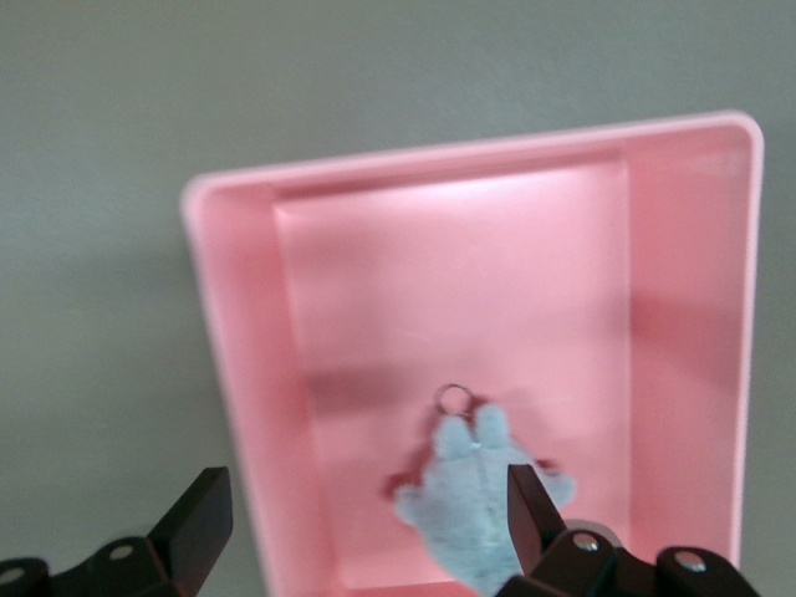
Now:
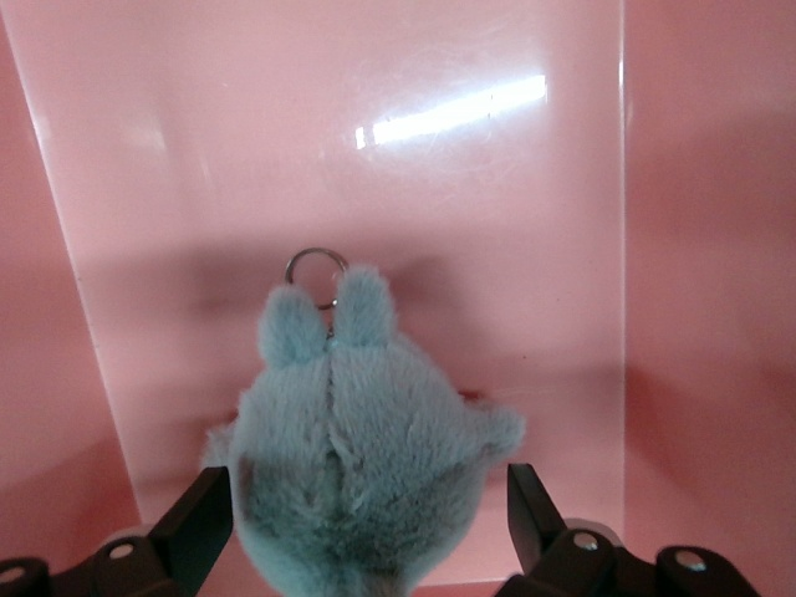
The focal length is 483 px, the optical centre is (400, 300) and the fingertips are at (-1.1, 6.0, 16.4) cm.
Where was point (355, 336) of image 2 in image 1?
[490, 443]
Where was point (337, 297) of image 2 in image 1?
[478, 419]
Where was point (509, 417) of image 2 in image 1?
[566, 481]
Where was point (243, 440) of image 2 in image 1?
[434, 500]
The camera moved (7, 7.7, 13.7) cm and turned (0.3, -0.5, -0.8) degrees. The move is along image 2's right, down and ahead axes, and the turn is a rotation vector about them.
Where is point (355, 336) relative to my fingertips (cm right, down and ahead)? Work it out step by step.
Match in image 1: (490, 443)
Lens distortion: small
Without the rotation = (490, 443) rotated by (-0.3, 0.5, 0.8) degrees = (492, 447)
Shift in x = 492 - 355 = 137 px
Pixels from centre = 492 - 400 = 92 px
Depth = (focal length · move right - pixels from centre · move ahead) / shift = (483 · 7 - 92 · 13.7) / 137 = (3381 - 1260.4) / 137 = 2120.6 / 137 = 15.5 cm
Right of the camera = (x - centre x) · depth / focal length = (355 - 400) · 15.5 / 483 = -1.4 cm
Down from the camera = (y - centre y) · depth / focal length = (336 - 300) · 15.5 / 483 = 1.2 cm
From the fingertips = (right, down, depth) - fingertips = (-1.4, 1.2, 15.5) - (-1.1, 6.0, 16.4) = (-0.3, -4.8, -0.9) cm
Would closing now pinch that exact spot? no
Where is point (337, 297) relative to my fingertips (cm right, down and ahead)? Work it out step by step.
Match in image 1: (478, 419)
Lens distortion: small
Without the rotation = (478, 419) rotated by (-0.3, 0.5, 0.8) degrees = (481, 423)
Shift in x = 481 - 337 = 144 px
Pixels from centre = 481 - 400 = 81 px
Depth = (focal length · move right - pixels from centre · move ahead) / shift = (483 · 7 - 81 · 13.7) / 144 = (3381 - 1109.7) / 144 = 2271.3 / 144 = 15.8 cm
Right of the camera = (x - centre x) · depth / focal length = (337 - 400) · 15.8 / 483 = -2.1 cm
Down from the camera = (y - centre y) · depth / focal length = (297 - 300) · 15.8 / 483 = -0.1 cm
From the fingertips = (right, down, depth) - fingertips = (-2.1, -0.1, 15.8) - (-1.1, 6.0, 16.4) = (-1.0, -6.1, -0.6) cm
Would closing now pinch that exact spot? no
